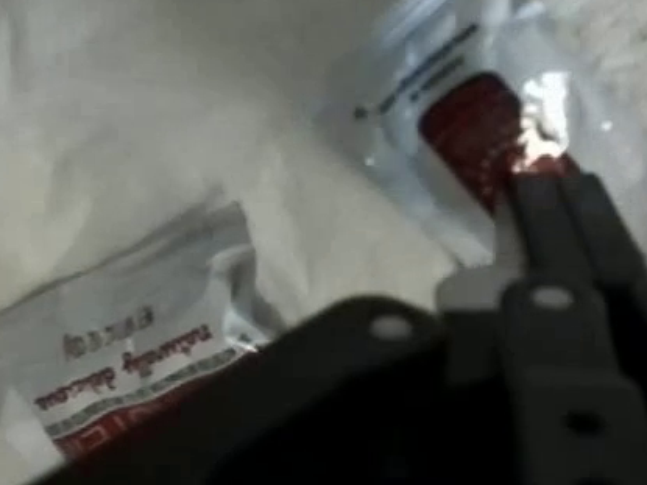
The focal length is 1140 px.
Please report the distance between the lens and the spot at (84, 432). (Unit: centimetres) A rough figure will do. Don't use digits.

Twenty-two centimetres.

The grey printed packet at (113, 328) is how far from the camera? (Unit: centimetres) A rough figure will do. Don't use digits.

Twenty-one centimetres.

How much distance lies between the grey printed packet at (113, 328) and the white sachet at (424, 116), point to point? (Unit: centimetres) A rough figure will do. Don't use digits.

Seven centimetres.

The white sachet at (424, 116) is how far from the camera? (Unit: centimetres) A rough figure will do. Don't use digits.

Eighteen centimetres.

